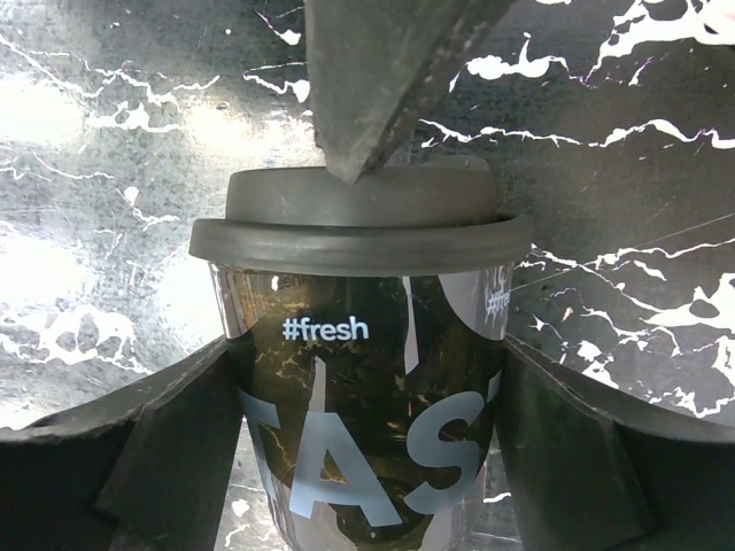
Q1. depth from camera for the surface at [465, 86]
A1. approximately 17 centimetres

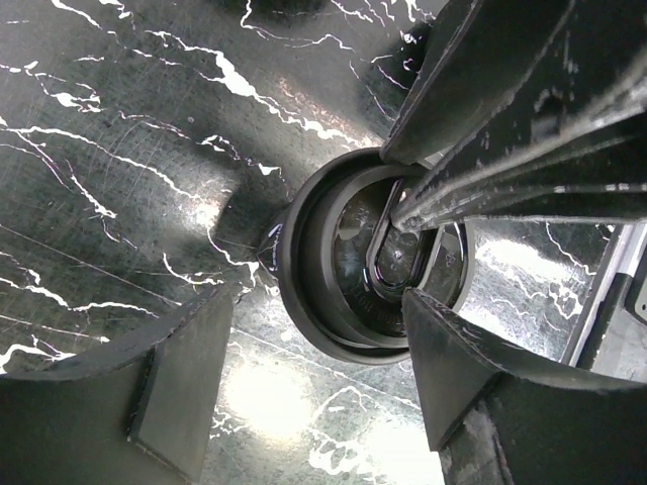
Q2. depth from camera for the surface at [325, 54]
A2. approximately 24 centimetres

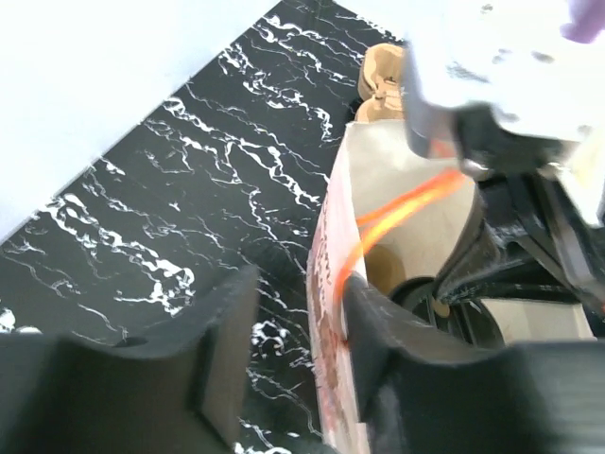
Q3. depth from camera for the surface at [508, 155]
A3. approximately 10 centimetres

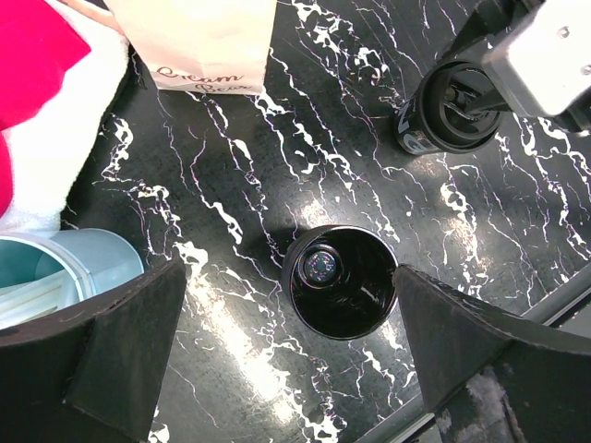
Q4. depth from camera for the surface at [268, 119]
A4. approximately 41 centimetres

